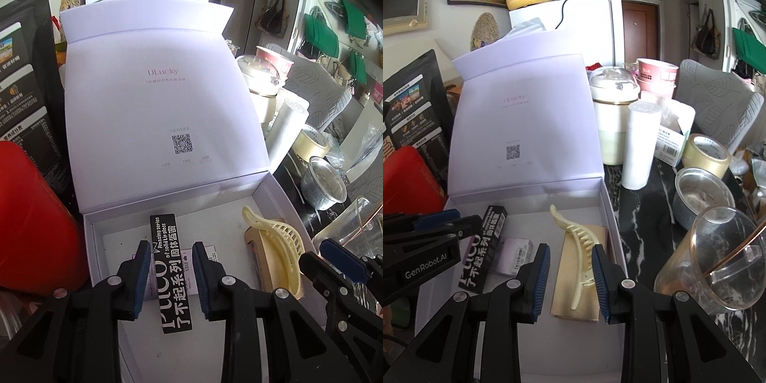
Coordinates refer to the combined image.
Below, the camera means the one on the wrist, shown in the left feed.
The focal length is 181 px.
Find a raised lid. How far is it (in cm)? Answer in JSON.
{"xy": [164, 124], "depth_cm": 16.9}
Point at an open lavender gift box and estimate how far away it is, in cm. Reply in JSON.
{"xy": [100, 265], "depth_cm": 15.8}
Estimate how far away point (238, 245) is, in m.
0.20
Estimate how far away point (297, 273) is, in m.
0.14
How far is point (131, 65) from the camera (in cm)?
15.8
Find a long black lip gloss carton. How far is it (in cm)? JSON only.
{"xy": [170, 274], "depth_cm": 15.4}
